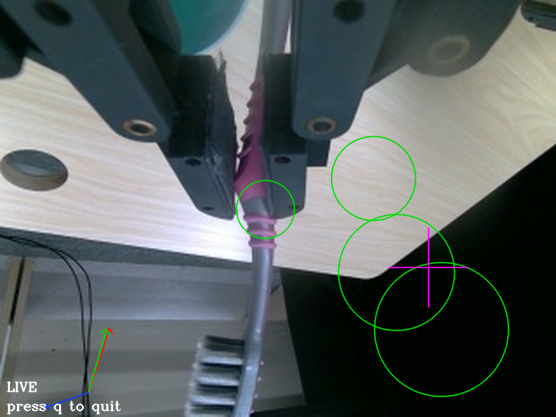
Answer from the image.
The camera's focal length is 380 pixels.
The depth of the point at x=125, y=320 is 152.9 cm.
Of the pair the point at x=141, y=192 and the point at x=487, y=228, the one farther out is the point at x=487, y=228.
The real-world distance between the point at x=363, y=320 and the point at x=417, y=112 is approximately 118.3 cm.
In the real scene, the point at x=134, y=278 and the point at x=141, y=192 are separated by 141.8 cm, point to point.
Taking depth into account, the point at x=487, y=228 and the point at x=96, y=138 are 108.2 cm apart.
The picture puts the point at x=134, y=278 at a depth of 167.7 cm.
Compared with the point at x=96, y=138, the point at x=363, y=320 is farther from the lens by 110.9 cm.
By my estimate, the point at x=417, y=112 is 39.3 cm from the camera.
